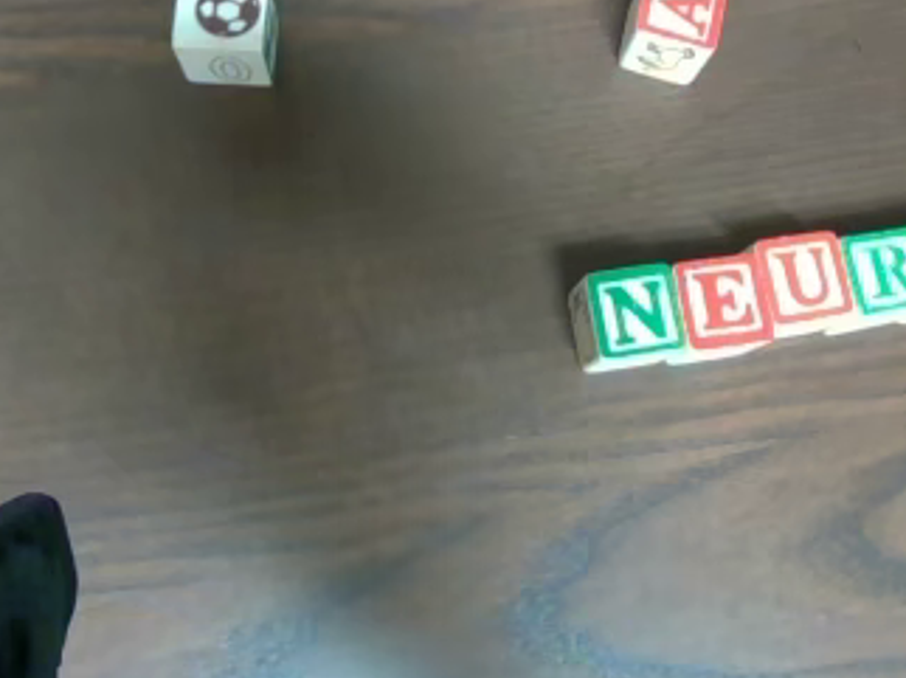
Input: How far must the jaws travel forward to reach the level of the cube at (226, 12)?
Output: Close to 23.7 centimeters.
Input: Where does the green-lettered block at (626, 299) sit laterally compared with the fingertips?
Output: Best guess: 3.9 centimeters to the right.
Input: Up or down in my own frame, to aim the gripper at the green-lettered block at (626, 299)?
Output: The gripper should go down.
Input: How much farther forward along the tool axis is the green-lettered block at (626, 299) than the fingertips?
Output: Around 18.6 centimeters to go.
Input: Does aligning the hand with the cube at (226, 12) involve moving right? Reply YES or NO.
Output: NO
